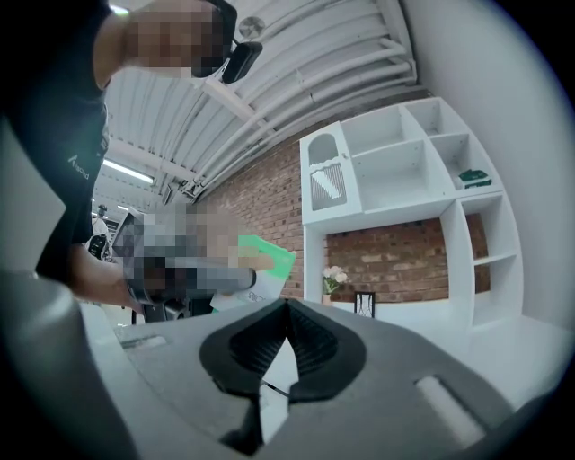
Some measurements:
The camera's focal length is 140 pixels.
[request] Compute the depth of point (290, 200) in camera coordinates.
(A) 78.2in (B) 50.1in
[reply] B
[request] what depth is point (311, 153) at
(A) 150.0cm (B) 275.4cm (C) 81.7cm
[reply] C
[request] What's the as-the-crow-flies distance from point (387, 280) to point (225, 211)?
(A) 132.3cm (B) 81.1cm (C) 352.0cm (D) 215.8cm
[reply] D
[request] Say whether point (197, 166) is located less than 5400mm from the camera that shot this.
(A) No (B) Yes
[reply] B
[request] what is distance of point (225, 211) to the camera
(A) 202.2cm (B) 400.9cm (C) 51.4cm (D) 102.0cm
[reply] A
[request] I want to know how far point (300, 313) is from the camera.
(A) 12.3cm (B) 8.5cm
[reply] B
